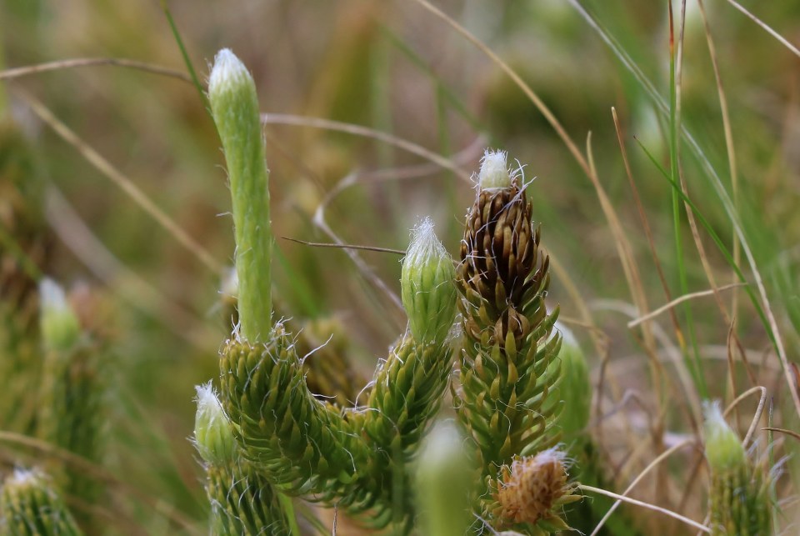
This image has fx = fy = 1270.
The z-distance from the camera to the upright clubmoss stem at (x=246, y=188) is 13 centimeters.
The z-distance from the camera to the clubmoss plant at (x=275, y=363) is 13 centimeters.
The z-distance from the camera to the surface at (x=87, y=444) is 20 centimeters.
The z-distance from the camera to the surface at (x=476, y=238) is 13 centimeters.
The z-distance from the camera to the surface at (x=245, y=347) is 13 centimeters.
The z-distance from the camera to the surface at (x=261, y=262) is 13 centimeters.
